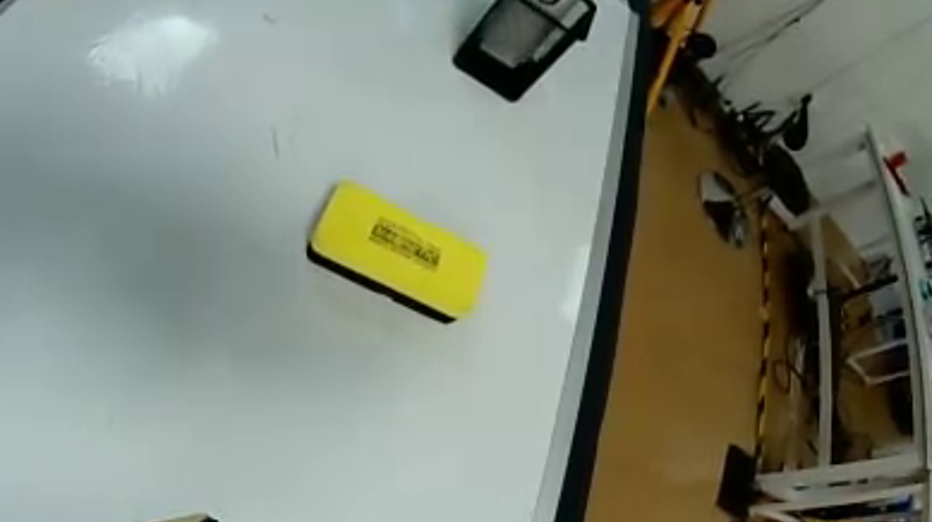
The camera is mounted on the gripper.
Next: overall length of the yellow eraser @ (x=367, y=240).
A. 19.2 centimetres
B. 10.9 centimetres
B

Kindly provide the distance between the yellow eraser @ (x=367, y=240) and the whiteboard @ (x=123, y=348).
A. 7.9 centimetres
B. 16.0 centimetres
B

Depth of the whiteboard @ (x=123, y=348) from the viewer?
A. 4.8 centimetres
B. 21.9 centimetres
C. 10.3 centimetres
B

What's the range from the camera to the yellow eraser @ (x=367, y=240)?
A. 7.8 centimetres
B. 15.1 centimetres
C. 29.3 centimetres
C

